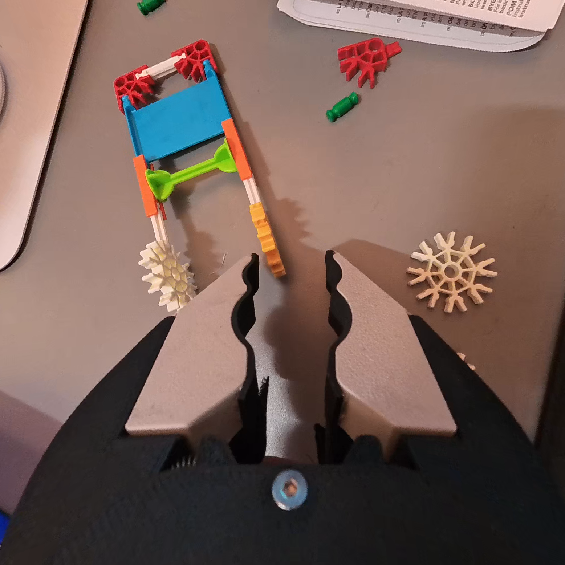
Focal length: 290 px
Input: Which is closer to where the photo was taken from, the spot at (138, 395) or the loose white snowflake connector at pixel (451, 271)?
Output: The spot at (138, 395).
Input: From this vantage point, how far off is the loose red connector at pixel (366, 60) in centimeters?
Output: 15.8 centimetres.
Input: please estimate depth for the spot at (3, 168)
I need it in centimeters.
Output: 20.7 centimetres.
Input: Please report the distance between the lens and the spot at (558, 156). I need it in centimeters.
Output: 13.3 centimetres.
Input: From the camera's point of view, is the spot at (0, 388) more than 10 centimetres away? (Y/N)
Output: Y.
Input: Depth to the blue panel at pixel (179, 124), please. I need it in centimeters.
Output: 17.5 centimetres.
